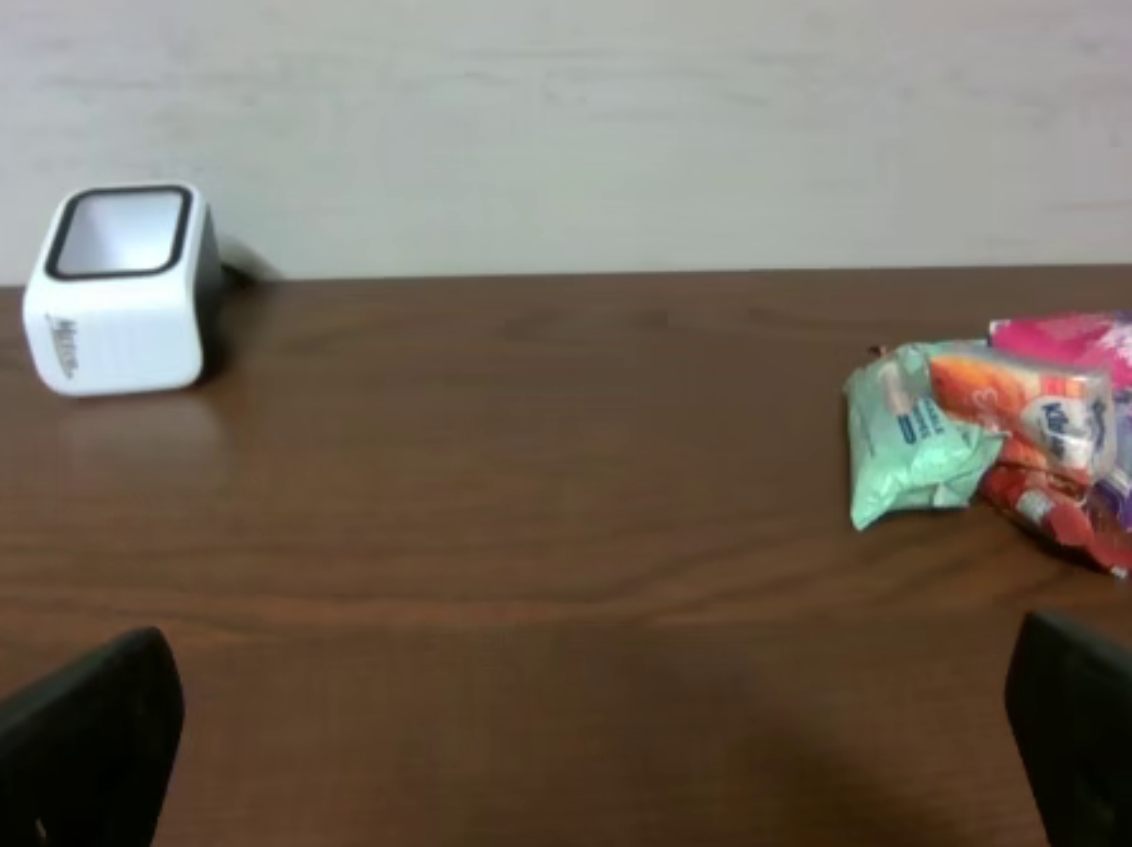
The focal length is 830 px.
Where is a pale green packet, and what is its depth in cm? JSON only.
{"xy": [922, 452], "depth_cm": 37.0}
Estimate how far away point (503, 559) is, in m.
0.355
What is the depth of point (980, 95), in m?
0.569
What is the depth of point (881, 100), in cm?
56.5
